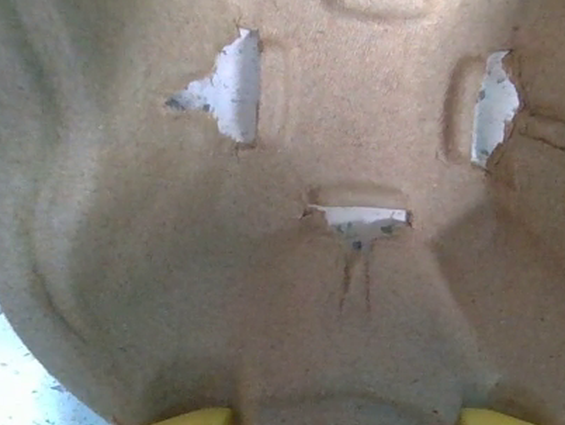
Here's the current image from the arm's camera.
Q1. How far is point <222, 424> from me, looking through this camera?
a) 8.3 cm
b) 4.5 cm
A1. a)

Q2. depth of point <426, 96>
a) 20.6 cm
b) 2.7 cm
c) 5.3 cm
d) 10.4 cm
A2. d)

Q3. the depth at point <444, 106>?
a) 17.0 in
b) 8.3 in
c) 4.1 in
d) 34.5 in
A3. c)

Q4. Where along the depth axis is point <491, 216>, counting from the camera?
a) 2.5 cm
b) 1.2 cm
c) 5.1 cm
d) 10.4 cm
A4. d)

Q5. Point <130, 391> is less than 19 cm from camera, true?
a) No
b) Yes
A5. b)

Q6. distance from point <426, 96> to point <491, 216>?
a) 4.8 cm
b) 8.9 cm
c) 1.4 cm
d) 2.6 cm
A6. d)

